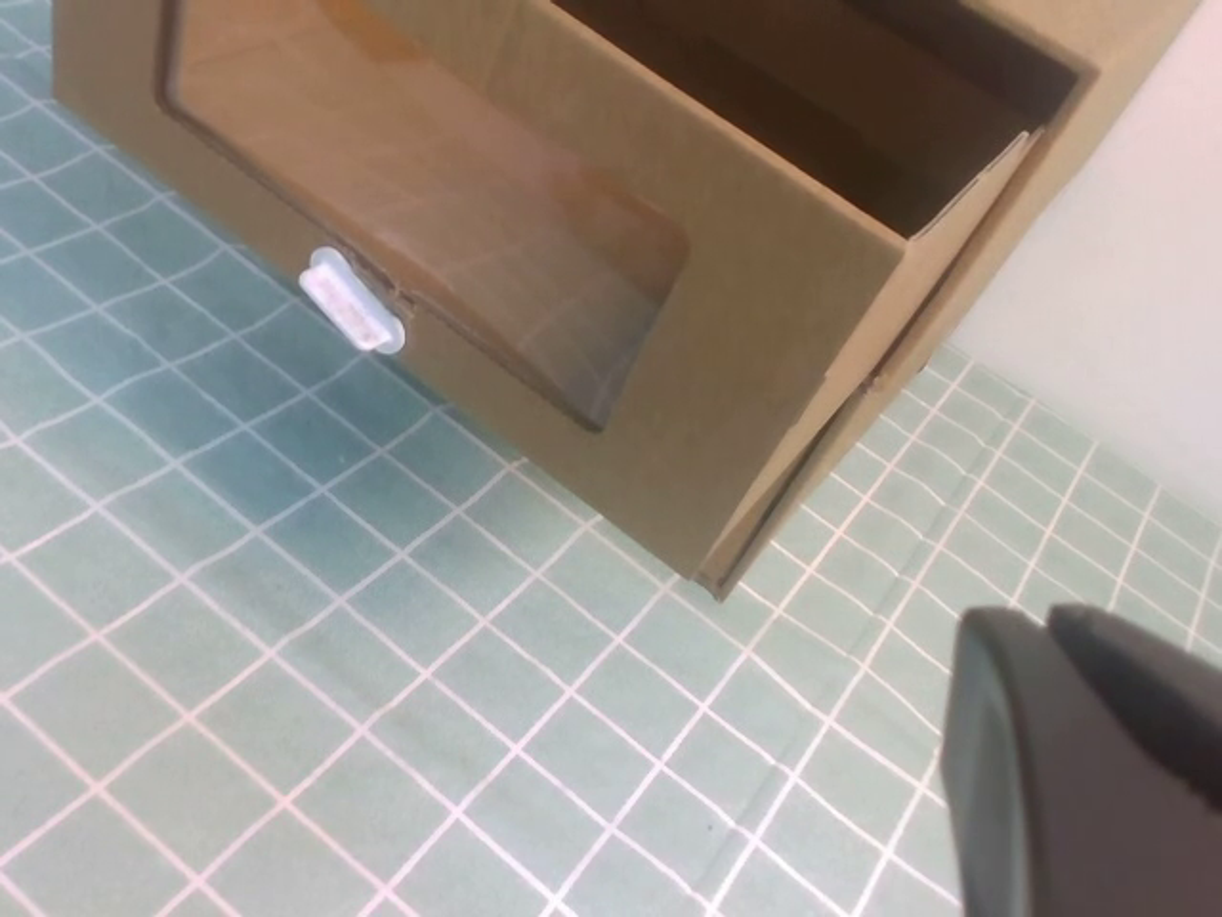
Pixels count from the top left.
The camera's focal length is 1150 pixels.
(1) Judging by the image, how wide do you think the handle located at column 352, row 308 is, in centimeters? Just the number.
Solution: 1.6
